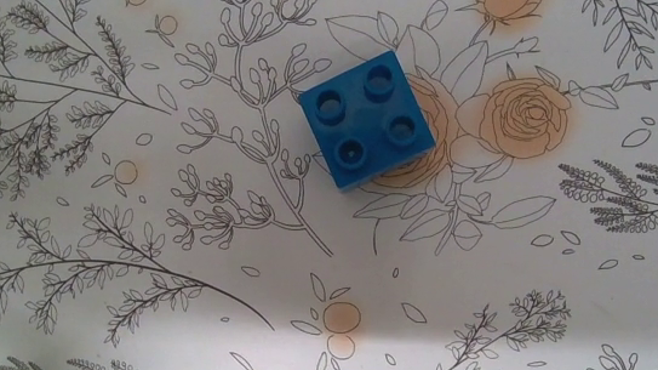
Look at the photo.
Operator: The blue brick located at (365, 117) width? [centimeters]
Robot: 3.1 cm.
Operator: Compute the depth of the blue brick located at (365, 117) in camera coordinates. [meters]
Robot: 0.142 m.
